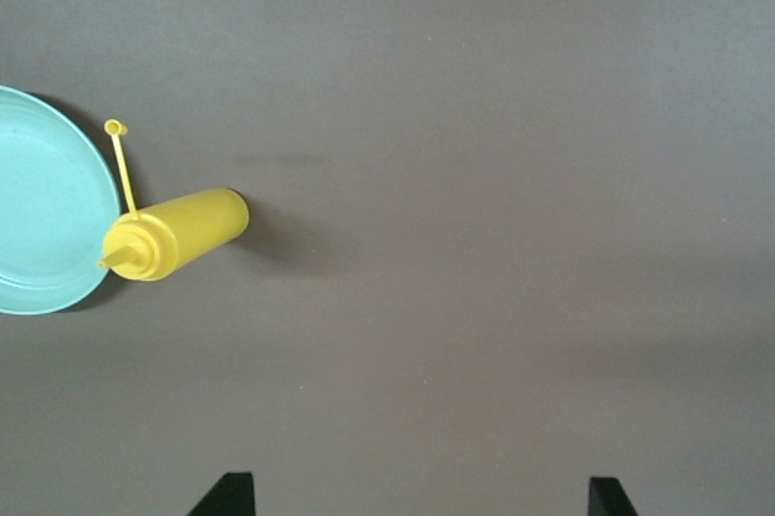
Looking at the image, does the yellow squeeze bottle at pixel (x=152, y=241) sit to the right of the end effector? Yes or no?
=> no
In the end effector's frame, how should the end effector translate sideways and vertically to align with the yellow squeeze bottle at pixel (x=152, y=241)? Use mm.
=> left by 190 mm, then up by 62 mm
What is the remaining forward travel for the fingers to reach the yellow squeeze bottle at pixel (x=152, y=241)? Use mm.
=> approximately 214 mm
